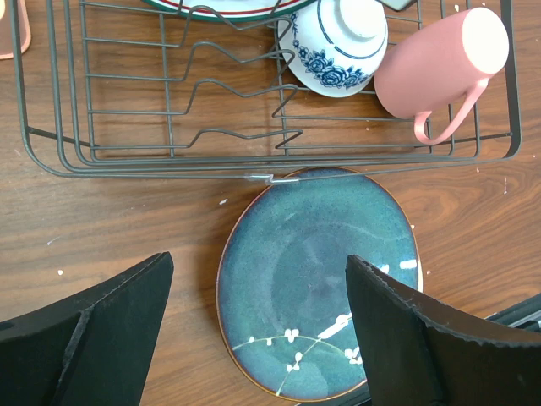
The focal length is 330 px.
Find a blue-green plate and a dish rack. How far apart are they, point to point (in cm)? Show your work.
Blue-green plate: pixel (317, 278), depth ≈ 32.2 cm
Dish rack: pixel (126, 156), depth ≈ 29.5 cm
Difference in the image plane ≈ 21.0 cm
Depth difference = 32.2 - 29.5 = 2.7 cm
Distance = √(difference in the image plane² + depth difference²) = √(21.0² + 2.7²) = 21.2 cm
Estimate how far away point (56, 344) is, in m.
0.067
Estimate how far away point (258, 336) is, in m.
0.287
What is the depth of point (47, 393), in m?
0.065
